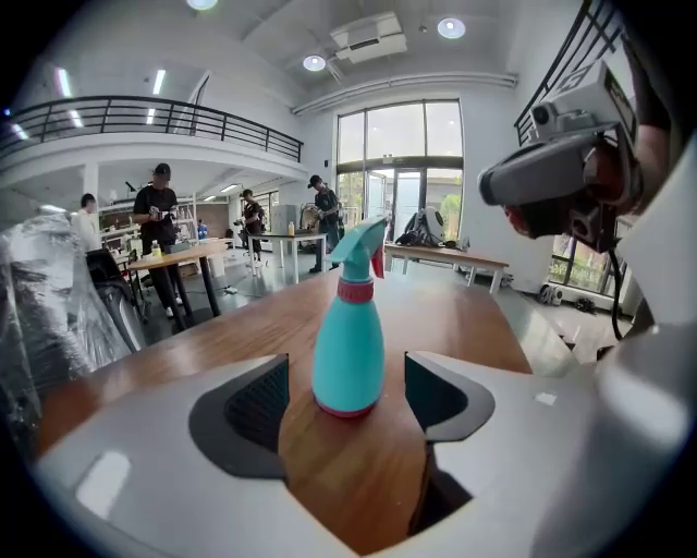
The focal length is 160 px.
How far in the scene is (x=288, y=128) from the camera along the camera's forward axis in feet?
12.35

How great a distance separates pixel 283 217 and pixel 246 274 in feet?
8.76

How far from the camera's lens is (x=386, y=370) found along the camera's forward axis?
0.21 m

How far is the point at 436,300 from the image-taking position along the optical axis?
16.96 inches

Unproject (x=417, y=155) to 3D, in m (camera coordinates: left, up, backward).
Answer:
(-1.677, 2.890, -3.317)

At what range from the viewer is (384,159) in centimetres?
370.4

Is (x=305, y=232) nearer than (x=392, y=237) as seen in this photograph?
Yes

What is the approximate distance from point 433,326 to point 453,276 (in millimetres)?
3390

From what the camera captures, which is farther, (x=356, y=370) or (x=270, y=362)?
(x=356, y=370)

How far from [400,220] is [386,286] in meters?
3.94

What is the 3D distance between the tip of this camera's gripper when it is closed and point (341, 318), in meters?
0.03

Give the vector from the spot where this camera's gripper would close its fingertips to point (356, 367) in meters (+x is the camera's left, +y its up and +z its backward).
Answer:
(0.001, -0.029, -0.023)

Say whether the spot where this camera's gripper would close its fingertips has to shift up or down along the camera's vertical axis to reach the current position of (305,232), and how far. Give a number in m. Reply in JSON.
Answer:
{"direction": "up", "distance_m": 0.729}

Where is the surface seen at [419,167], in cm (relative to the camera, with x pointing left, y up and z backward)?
(-171.4, 257.6, -337.8)

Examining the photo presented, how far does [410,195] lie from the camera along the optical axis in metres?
3.72

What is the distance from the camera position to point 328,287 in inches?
19.73

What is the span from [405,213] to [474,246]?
181.4 cm

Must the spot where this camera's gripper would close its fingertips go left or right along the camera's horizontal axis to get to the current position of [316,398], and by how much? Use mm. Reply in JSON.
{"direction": "left", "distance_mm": 43}

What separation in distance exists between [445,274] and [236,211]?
22.410 feet

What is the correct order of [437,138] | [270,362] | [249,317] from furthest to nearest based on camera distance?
1. [437,138]
2. [249,317]
3. [270,362]

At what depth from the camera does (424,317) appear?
0.35 m

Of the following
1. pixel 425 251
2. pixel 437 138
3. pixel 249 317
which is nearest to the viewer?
pixel 249 317

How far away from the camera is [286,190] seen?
5.07 metres

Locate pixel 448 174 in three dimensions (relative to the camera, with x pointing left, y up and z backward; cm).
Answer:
(-232.6, 232.3, -316.2)

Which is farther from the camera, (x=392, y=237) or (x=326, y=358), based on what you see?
(x=392, y=237)

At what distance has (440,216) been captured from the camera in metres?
1.56

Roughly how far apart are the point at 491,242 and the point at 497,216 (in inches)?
22.82
